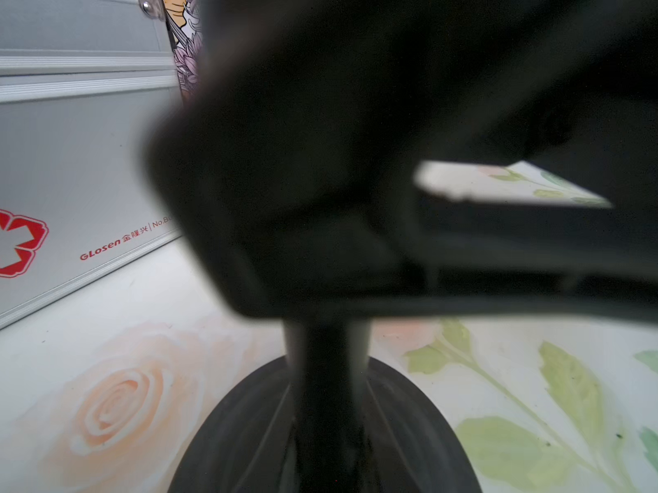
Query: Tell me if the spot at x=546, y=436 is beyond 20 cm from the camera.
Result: Nope
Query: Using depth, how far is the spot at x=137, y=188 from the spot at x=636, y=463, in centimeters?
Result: Around 30.7 cm
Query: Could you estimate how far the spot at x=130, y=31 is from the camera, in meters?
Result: Around 0.167 m
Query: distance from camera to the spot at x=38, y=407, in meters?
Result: Around 0.133 m
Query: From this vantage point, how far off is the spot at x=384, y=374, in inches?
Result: Around 5.7 in
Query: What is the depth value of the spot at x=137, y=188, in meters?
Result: Around 0.199 m
